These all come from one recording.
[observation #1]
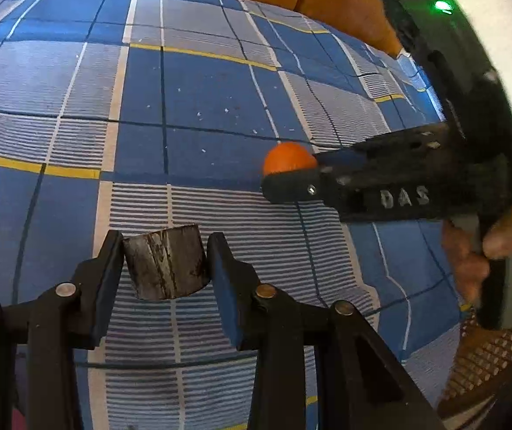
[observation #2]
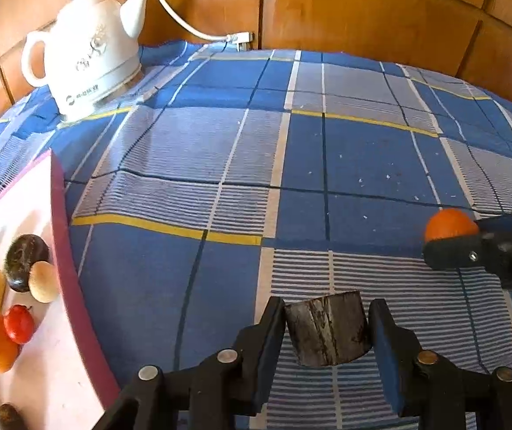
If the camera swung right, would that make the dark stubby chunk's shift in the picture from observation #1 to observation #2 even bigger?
no
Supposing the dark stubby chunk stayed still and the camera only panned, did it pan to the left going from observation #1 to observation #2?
yes
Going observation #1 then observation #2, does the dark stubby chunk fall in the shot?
yes
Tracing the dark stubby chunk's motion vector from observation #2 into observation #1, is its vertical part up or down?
up
